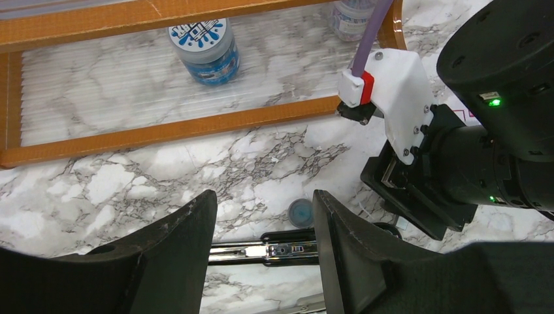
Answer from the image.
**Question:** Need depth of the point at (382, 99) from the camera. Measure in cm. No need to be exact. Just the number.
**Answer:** 18

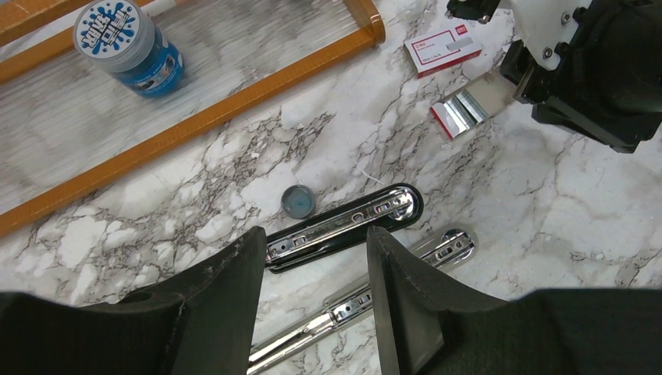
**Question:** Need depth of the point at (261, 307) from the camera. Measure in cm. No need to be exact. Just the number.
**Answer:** 32

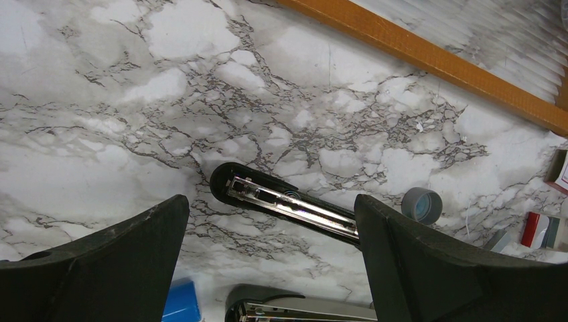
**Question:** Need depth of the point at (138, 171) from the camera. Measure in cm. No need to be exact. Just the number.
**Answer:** 19

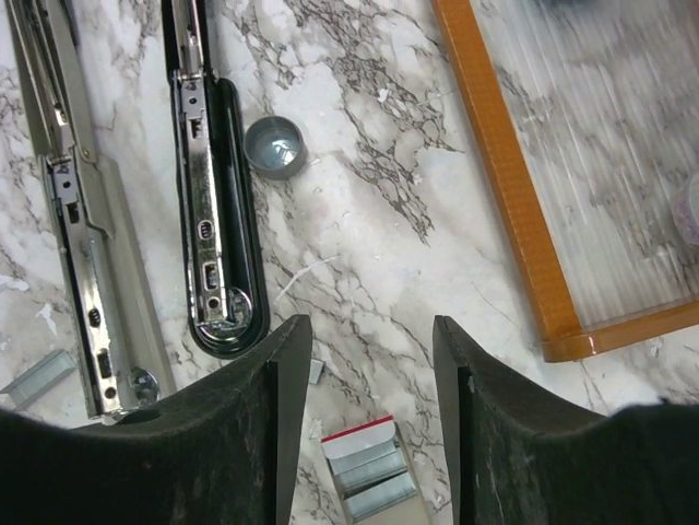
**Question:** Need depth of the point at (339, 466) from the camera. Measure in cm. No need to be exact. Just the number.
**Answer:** 24

